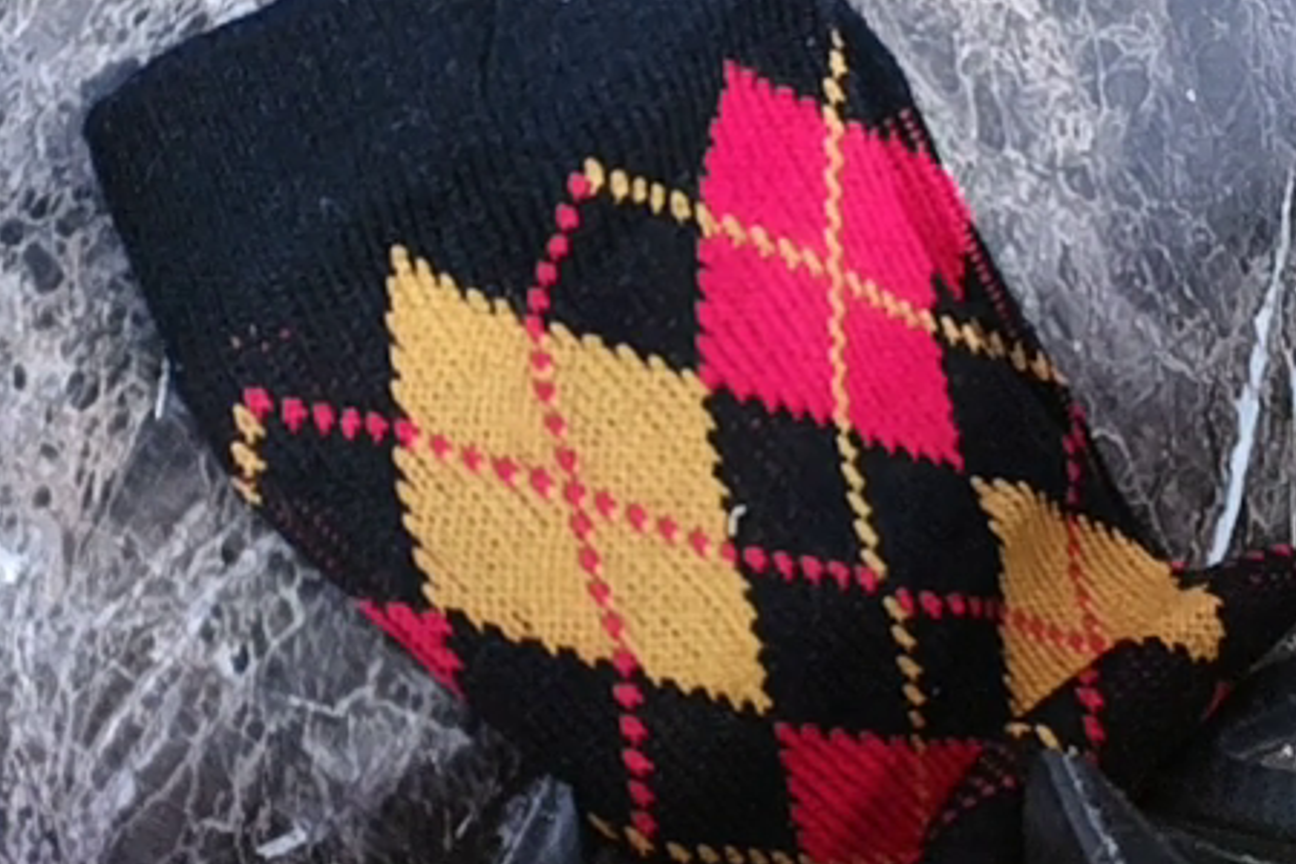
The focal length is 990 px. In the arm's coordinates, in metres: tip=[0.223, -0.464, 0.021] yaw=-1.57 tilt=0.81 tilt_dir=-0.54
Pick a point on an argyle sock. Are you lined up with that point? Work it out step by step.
Argyle sock: pixel (577, 292)
Spot straight below the gripper: (754, 790)
Gap right in the image ≈ -0.020 m
Gap up in the image ≈ 0.056 m
Image right, in the arm's axes = (cos(yaw), sin(yaw)) = (cos(-1.57), sin(-1.57)) = (0.001, -1.000)
Image up, in the arm's axes = (-sin(yaw), cos(yaw)) = (1.000, 0.001)
Move = gap right × image right + gap up × image up = -0.020 × (0.001, -1.000) + 0.056 × (1.000, 0.001) = (0.056, 0.020) m
New position = tip + move = (0.223, -0.464) + (0.056, 0.020) = (0.279, -0.444) m
Distance to move = √(0.056² + 0.020²) = 0.059 m
Lined up (within 0.02 m)? 0.059 ≥ 0.02, so no
